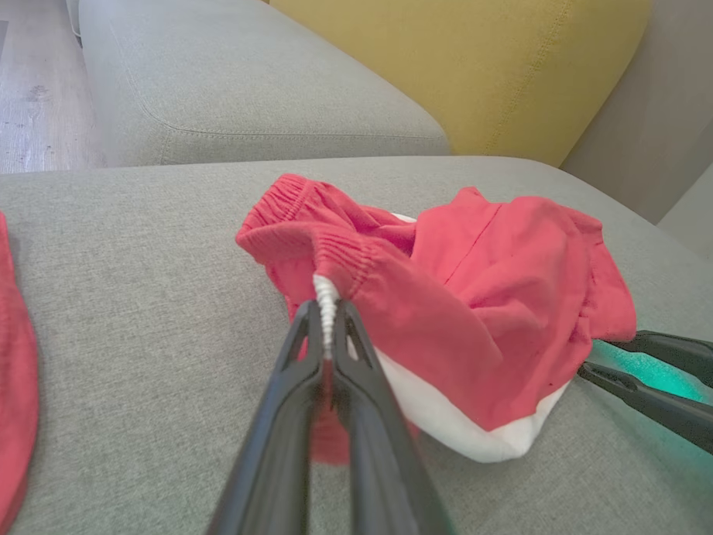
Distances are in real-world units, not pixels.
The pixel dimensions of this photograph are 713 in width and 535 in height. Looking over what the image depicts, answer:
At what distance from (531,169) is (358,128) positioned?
0.872ft

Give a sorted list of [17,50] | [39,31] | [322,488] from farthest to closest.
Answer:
[39,31]
[17,50]
[322,488]

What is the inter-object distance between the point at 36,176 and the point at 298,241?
26.8 centimetres

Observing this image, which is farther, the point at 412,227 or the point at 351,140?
the point at 351,140

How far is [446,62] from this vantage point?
0.778m

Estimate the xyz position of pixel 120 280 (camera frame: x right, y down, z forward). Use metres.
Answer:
(-0.130, 0.007, 0.197)

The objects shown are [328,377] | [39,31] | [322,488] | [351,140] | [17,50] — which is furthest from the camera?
[39,31]

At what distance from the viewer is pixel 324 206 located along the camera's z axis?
200 mm

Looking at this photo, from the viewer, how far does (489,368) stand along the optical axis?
0.507ft

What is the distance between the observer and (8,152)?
837 mm

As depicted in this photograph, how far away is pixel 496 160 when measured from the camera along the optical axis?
1.892ft

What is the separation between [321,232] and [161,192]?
0.222m

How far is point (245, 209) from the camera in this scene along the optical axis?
0.283m

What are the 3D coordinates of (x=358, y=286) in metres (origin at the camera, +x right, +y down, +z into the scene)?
(0.000, 0.005, 0.107)

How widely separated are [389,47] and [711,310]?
0.797 meters

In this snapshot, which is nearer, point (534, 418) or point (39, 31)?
point (534, 418)

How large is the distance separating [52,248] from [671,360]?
38.5cm

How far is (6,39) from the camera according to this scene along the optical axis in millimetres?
1315

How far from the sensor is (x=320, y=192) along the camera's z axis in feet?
0.647

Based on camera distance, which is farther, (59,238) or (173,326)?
(59,238)

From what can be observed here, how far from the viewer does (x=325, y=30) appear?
108.8 cm

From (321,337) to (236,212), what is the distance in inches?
8.45

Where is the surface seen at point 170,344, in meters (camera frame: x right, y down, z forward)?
(-0.091, 0.037, 0.177)
